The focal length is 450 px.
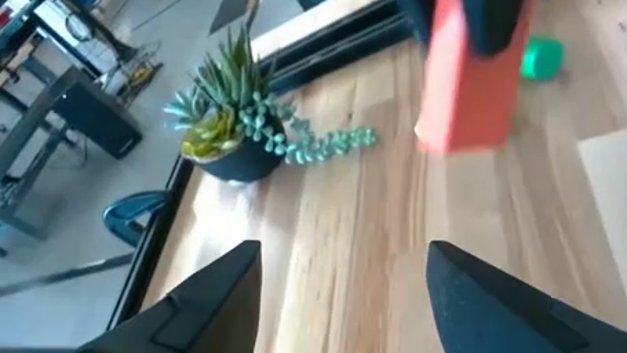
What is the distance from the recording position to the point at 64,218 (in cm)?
325.4

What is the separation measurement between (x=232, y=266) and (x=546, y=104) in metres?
0.309

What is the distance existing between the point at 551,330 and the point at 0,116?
400.8 cm

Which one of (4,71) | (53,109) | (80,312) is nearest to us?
(80,312)

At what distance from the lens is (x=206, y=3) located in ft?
14.889

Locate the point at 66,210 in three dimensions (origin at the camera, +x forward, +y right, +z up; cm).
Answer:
(331.3, -185.0, -25.3)

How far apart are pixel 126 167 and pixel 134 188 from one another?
364mm

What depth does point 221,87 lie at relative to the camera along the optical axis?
0.435 metres

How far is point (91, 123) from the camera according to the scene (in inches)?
124.67

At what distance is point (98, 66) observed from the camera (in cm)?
449.7

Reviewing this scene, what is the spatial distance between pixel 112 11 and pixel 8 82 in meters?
2.340

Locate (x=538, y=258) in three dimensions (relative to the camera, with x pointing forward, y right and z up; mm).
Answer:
(259, 131, -48)

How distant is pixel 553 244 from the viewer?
0.260 metres

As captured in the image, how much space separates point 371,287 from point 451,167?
109 millimetres

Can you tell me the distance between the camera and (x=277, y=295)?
35.8 cm

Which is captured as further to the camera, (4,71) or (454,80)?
(4,71)

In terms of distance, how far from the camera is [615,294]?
226mm

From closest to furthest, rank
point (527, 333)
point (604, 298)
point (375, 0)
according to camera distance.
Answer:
point (527, 333) → point (604, 298) → point (375, 0)

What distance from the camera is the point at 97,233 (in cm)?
281.0

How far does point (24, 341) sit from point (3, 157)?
125.2 centimetres

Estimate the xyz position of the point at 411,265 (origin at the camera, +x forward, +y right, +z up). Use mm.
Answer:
(305, 67, -61)

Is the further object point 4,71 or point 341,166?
point 4,71

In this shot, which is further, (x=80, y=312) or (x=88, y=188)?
(x=88, y=188)
